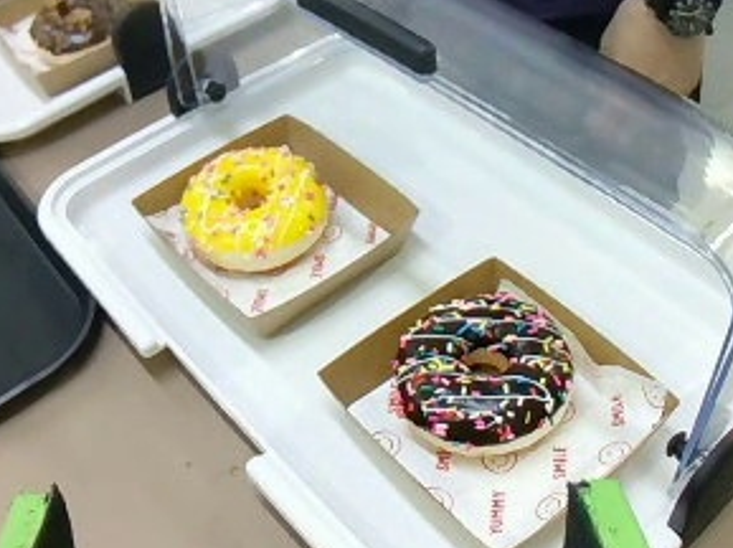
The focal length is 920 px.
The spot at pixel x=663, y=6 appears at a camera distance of 71.6cm.
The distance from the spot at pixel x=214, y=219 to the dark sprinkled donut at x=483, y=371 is 19.8cm.
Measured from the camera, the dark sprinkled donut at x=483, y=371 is 46.0cm away.
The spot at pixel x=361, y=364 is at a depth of 48.9cm.
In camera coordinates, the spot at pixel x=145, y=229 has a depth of 59.6cm.
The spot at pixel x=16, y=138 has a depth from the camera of 66.1cm.
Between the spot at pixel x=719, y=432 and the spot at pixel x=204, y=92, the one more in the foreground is the spot at pixel x=719, y=432.
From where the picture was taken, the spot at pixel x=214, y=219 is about 55.6cm away.
